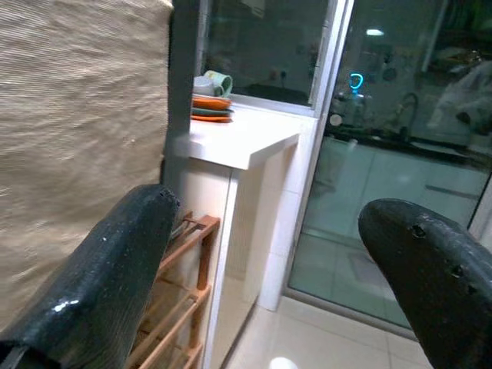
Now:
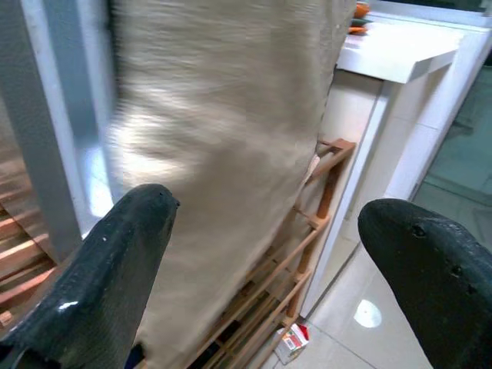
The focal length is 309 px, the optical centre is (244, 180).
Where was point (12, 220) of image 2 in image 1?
out of view
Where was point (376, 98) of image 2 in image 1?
[228, 179]
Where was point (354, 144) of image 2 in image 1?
[218, 219]
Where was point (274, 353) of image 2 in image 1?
out of view
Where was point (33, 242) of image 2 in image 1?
out of view
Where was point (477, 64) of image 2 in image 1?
[316, 143]
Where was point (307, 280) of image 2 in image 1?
[201, 353]
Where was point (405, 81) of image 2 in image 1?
[245, 167]
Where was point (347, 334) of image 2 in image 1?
out of view
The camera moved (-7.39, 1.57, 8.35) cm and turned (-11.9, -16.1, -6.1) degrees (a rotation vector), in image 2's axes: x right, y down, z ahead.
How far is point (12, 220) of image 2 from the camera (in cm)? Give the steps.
Match in image 1: out of view, so can't triangulate
Depth by eye ≈ 29.7 cm
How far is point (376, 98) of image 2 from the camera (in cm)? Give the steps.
Match in image 1: (228, 179)
Lens distortion: small
With the camera's turn undone = (228, 179) rotated by (11.9, 16.1, 6.1) degrees = (321, 116)
Parallax in x = 321 − 376 = -55 px
Pixels from centre = 321 − 244 = 77 px
Depth = (focal length × move right − pixels from centre × move ahead) / parallax = (309 × (-7.39) − 77 × 8.35) / (-55) = (-2283.51 − 642.95) / (-55) = -2926.46 / (-55) = 53.2 cm
